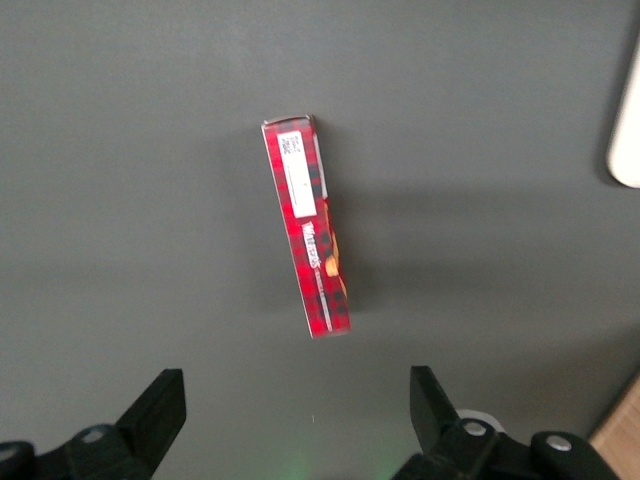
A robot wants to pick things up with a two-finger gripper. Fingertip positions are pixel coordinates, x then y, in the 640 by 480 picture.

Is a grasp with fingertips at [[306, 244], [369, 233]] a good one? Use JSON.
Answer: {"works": false, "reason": "finger_hits_object"}

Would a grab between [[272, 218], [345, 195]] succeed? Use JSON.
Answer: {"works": true}

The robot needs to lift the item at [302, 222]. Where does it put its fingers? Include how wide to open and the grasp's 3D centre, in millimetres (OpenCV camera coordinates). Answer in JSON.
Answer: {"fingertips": [[280, 232], [343, 221]], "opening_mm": 64, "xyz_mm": [-11, -18, 389]}

